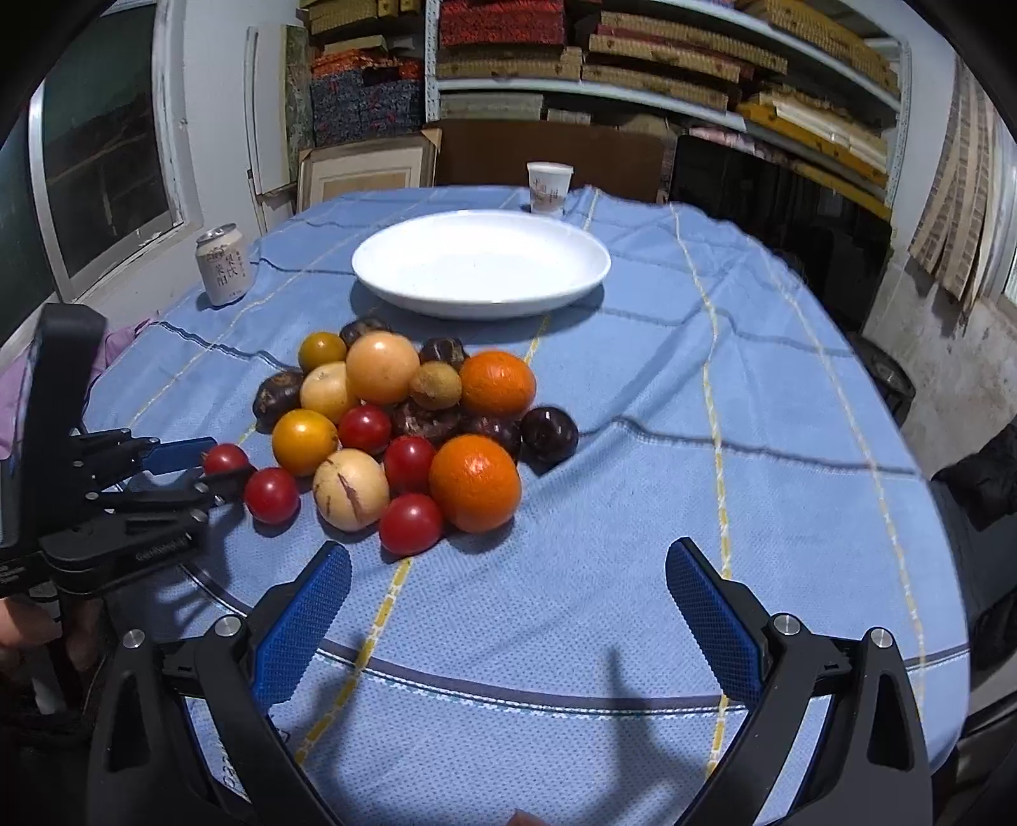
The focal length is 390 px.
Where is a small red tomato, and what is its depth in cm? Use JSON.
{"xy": [411, 523], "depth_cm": 16.6}
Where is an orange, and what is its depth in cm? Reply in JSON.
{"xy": [475, 480], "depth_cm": 16.5}
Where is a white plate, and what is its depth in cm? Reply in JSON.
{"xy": [471, 262], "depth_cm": 39.1}
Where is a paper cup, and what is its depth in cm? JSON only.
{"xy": [548, 179], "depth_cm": 50.3}
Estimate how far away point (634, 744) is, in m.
0.11
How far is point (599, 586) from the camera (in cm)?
16.8
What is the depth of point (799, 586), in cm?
16.0
